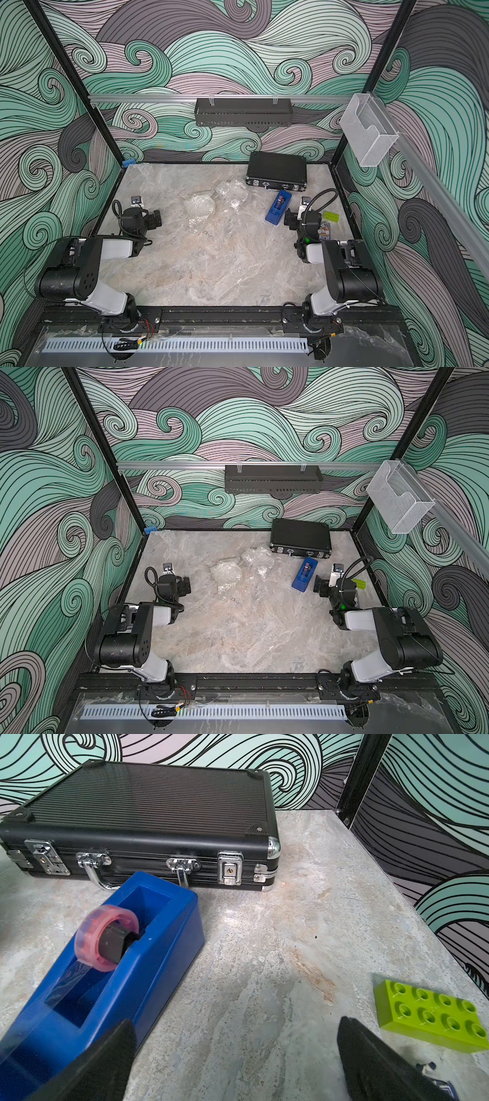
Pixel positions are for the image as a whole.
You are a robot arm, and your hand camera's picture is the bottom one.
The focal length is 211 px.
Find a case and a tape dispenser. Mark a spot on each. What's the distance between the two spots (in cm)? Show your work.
Case: pixel (148, 798), depth ≈ 27.1 cm
Tape dispenser: pixel (134, 968), depth ≈ 12.8 cm
Offset in the image plane ≈ 17.4 cm
Depth offset = 27.1 − 12.8 = 14.3 cm
Straight-line distance = √(offset in the image plane² + depth offset²) = √(17.4² + 14.3²) = 22.5 cm
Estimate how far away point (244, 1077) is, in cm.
15.1
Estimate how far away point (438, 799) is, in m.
0.288
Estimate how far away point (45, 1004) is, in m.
0.122
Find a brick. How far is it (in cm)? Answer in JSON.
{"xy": [431, 1015], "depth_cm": 16.3}
